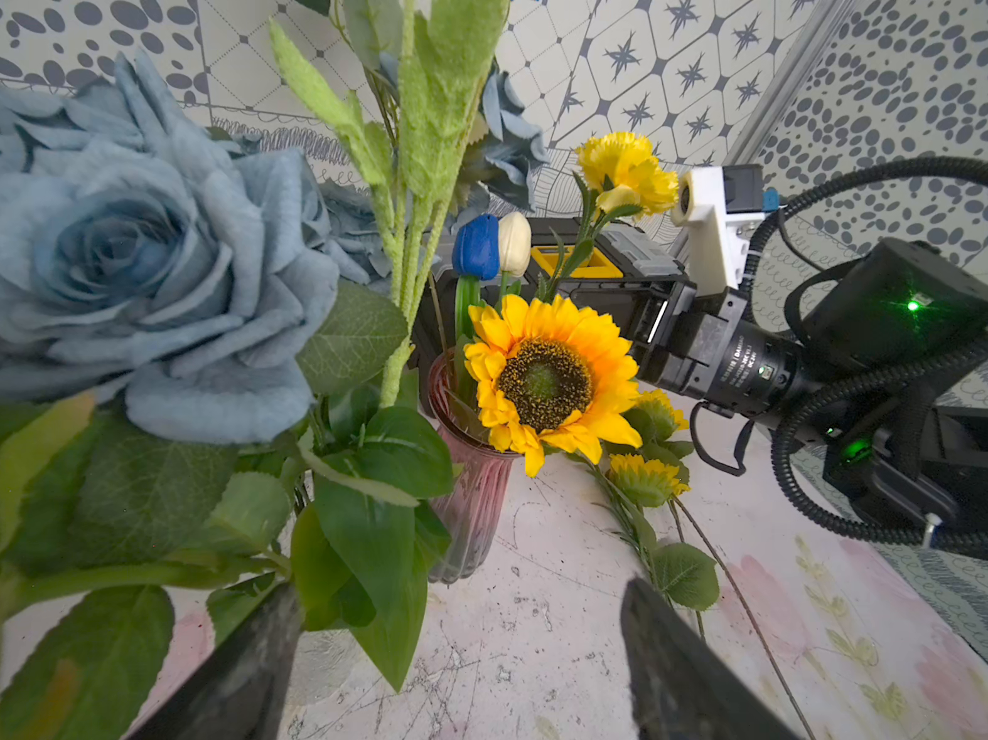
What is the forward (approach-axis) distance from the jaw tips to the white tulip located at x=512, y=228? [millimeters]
263 millimeters
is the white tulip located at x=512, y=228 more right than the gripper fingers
yes
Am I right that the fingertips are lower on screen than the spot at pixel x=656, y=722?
no
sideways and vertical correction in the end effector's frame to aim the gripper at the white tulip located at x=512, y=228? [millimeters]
right 39 millimeters and up 31 millimeters
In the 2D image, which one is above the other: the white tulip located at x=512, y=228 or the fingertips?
the white tulip located at x=512, y=228
